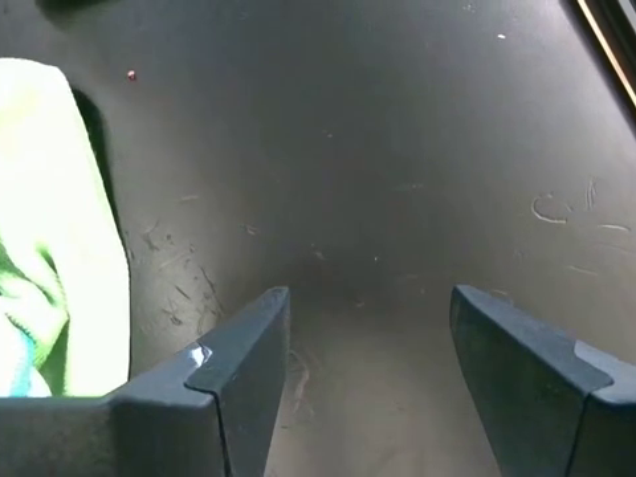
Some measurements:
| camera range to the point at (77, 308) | 20.5 cm. |
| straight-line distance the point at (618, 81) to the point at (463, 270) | 15.4 cm. |
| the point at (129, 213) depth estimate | 23.1 cm. |
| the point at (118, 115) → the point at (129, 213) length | 5.4 cm. |
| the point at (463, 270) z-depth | 23.7 cm. |
